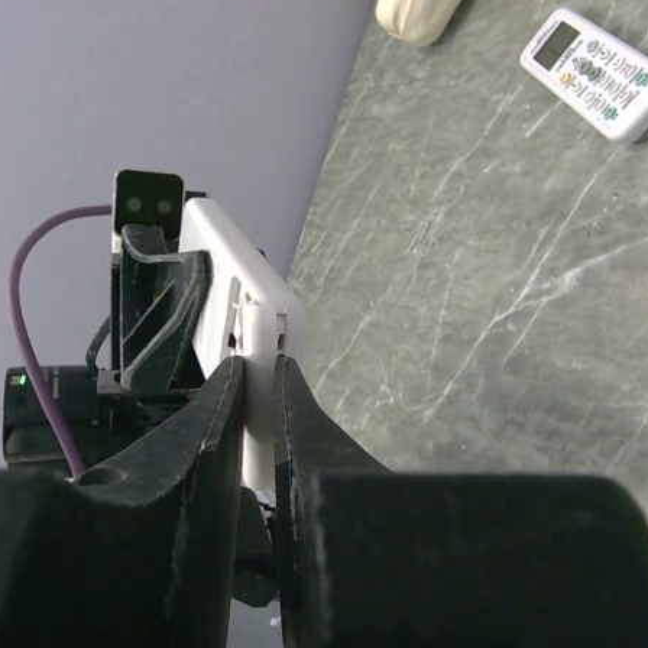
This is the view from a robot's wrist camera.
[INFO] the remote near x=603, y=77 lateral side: Right
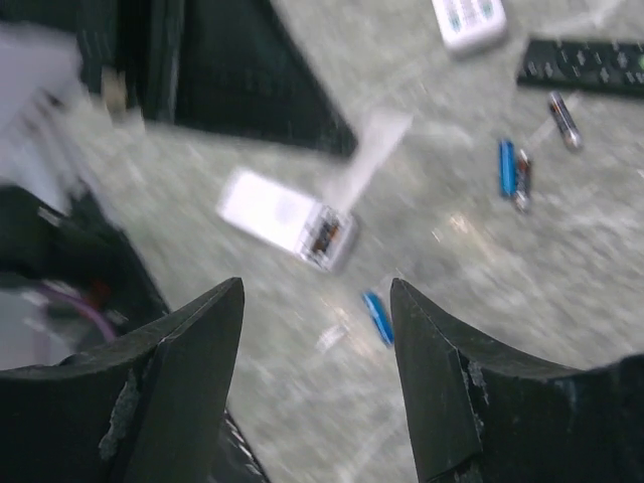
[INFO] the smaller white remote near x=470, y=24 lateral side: Right
